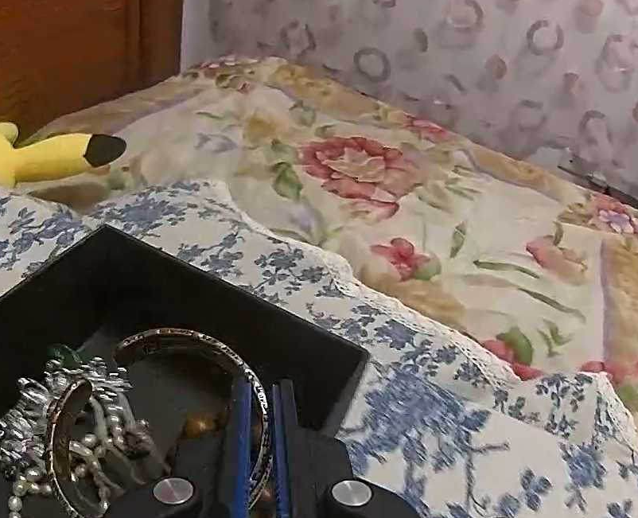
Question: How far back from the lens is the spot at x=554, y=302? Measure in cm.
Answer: 76.6 centimetres

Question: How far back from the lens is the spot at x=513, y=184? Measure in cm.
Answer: 108.4 centimetres

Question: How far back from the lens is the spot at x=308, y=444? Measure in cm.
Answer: 9.3 centimetres

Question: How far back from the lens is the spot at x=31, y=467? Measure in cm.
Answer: 14.9 centimetres

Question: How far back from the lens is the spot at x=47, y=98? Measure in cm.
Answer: 92.8 centimetres

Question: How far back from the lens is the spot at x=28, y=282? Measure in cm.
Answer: 16.6 centimetres

